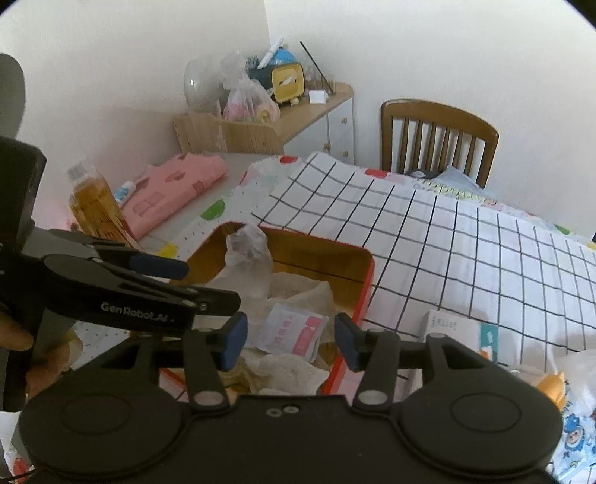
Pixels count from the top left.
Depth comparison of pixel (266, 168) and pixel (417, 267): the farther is pixel (266, 168).
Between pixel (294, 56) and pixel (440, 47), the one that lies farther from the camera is pixel (294, 56).
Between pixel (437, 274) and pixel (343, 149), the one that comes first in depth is pixel (437, 274).
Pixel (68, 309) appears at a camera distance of 4 inches.
